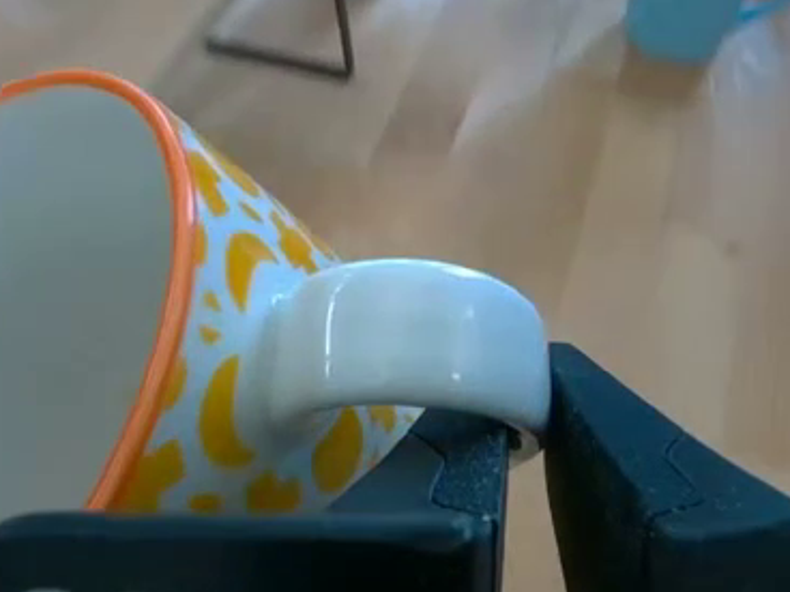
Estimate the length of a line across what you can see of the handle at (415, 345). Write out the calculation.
Real size ≈ 3.6 cm
Edges: (262, 343), (546, 348)
Apparent size = √((546 − 262)² + (348 − 343)²) = 284 px
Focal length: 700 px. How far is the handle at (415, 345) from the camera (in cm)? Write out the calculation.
Distance = focal length × real size ÷ apparent size = 700 × 3.6 ÷ 284 = 8.9 cm
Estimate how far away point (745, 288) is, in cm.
40.1
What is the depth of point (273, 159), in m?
0.454
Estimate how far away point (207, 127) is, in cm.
47.0
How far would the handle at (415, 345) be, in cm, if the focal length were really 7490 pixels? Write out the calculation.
Distance = focal length × real size ÷ apparent size = 7490 × 3.6 ÷ 284 = 94.9 cm
